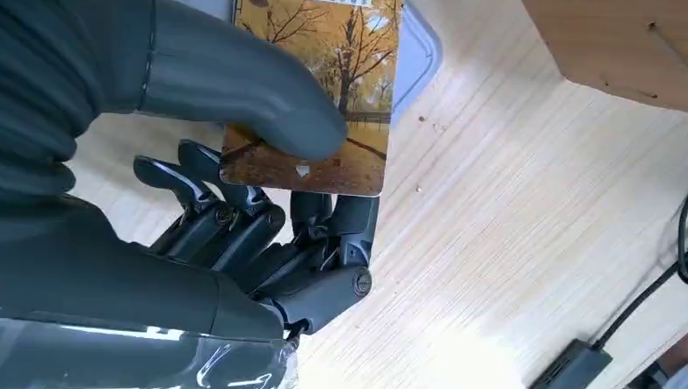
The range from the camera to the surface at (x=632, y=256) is 32.2 centimetres.
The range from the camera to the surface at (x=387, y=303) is 24.7 centimetres.
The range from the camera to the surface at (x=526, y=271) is 28.4 centimetres.
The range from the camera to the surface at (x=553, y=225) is 26.7 centimetres.
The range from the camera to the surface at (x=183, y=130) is 16.9 centimetres.
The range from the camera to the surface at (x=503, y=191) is 23.4 centimetres.
